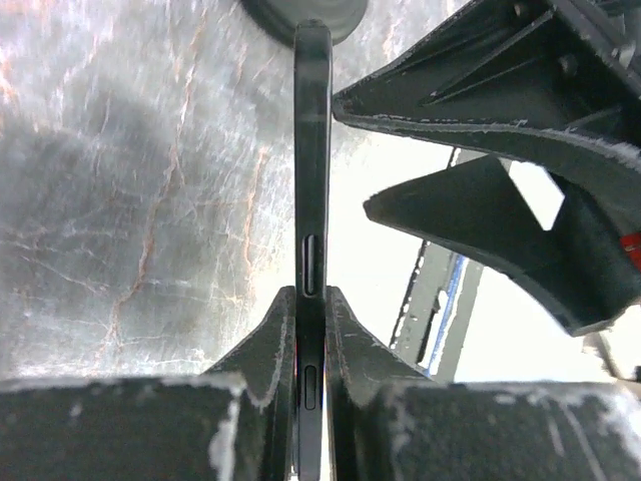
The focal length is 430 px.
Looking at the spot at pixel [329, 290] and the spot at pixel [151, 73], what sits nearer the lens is the spot at pixel [329, 290].
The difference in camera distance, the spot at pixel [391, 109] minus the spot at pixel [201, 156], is -5.3 cm.
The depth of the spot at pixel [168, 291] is 19.8 cm.
